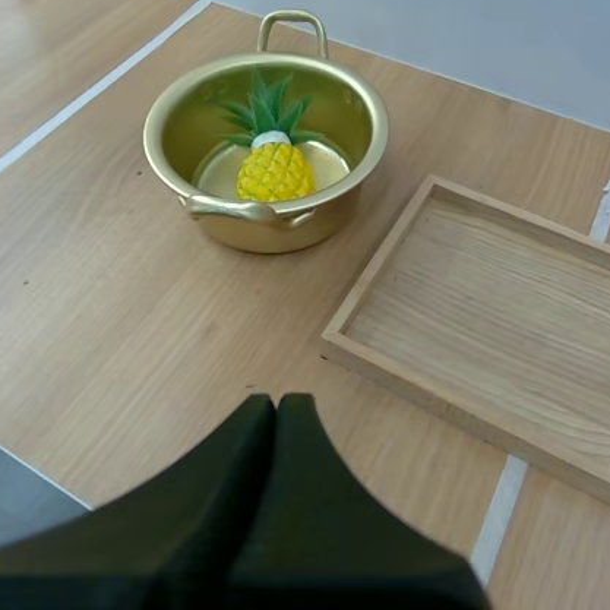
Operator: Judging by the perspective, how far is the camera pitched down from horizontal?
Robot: 58°.
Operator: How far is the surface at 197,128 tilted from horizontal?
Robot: 77°.
